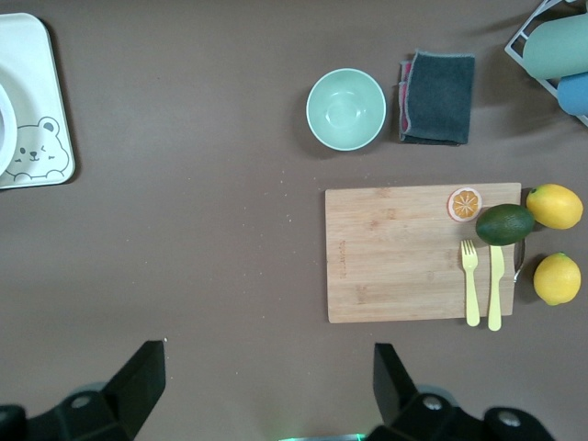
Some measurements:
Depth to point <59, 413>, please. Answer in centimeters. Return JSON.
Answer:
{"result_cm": 10.1}
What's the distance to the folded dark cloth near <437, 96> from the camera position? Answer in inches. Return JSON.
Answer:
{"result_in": 22.2}
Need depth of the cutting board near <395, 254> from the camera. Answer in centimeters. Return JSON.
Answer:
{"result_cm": 61.3}
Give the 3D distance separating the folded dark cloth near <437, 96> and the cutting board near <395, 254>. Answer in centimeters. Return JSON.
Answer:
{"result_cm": 26.5}
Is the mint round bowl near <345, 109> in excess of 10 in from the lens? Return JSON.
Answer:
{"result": true}
